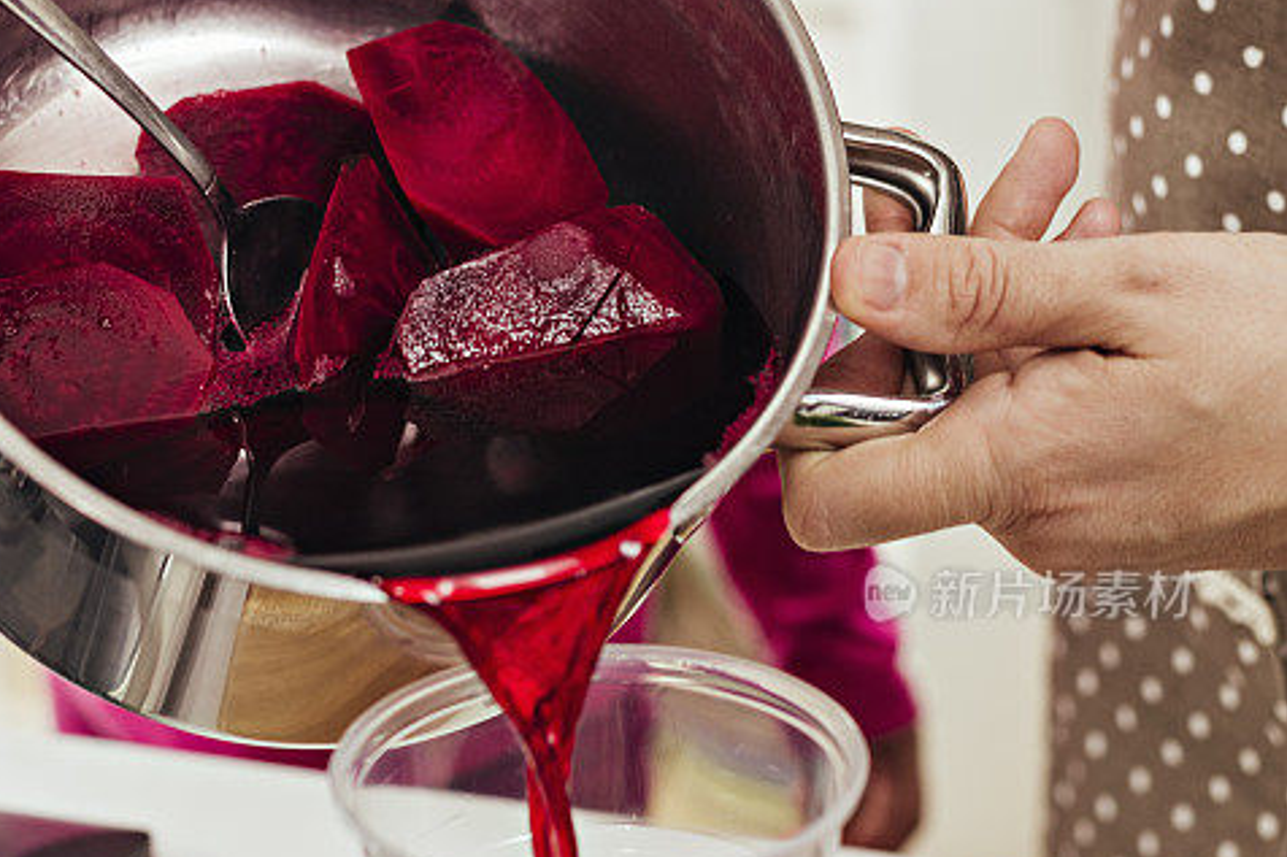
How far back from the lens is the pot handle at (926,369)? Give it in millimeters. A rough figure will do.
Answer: Estimated at 642 millimeters.
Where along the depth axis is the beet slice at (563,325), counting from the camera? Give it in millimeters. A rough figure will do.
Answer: It's about 606 millimeters away.
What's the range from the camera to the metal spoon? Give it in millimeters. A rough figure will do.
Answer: That's 632 millimeters.
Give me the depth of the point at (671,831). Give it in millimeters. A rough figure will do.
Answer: I'd estimate 634 millimeters.
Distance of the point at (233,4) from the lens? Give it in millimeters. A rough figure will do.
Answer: Approximately 656 millimeters.
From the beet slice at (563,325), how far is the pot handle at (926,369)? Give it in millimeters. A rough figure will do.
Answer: Roughly 79 millimeters.
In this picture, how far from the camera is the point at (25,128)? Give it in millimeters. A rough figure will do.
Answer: I'd estimate 637 millimeters.
